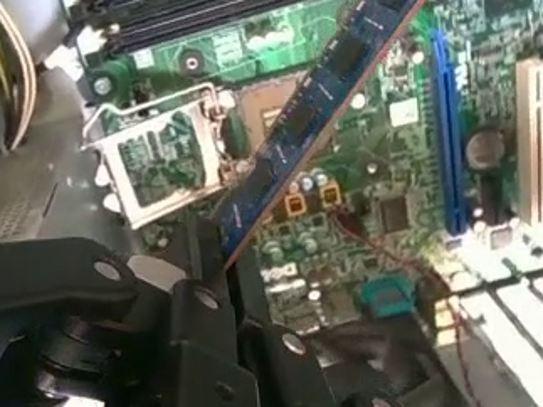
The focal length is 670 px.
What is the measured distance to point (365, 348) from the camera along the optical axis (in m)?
0.312

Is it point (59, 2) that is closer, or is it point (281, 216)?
point (59, 2)

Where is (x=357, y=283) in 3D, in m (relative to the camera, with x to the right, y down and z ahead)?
(0.048, 0.045, 0.380)

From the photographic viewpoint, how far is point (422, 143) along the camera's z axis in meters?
0.353

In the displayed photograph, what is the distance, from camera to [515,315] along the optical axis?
37.0cm

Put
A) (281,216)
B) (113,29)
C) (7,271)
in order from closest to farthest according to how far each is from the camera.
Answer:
(7,271), (113,29), (281,216)

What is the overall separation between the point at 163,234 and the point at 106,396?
240 millimetres

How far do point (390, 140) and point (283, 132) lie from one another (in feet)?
0.659

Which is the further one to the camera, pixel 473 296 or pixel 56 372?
pixel 473 296

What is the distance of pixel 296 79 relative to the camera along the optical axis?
327 millimetres

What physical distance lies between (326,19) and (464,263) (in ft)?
0.517

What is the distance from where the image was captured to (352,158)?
13.79 inches

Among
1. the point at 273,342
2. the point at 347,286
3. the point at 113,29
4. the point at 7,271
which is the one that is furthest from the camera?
the point at 347,286

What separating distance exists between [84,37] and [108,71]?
1.04 inches

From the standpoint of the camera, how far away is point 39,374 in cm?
10.2

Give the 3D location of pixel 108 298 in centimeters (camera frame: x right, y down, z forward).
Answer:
(-2.6, 1.5, 10.4)

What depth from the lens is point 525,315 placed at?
1.207ft

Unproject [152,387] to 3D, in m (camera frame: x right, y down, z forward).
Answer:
(-0.017, 0.027, 0.093)

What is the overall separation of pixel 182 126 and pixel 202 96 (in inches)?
0.74

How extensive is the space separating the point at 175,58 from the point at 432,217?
0.160m

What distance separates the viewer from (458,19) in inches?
13.05

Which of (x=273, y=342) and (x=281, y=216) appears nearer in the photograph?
(x=273, y=342)

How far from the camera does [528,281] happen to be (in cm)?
39.4
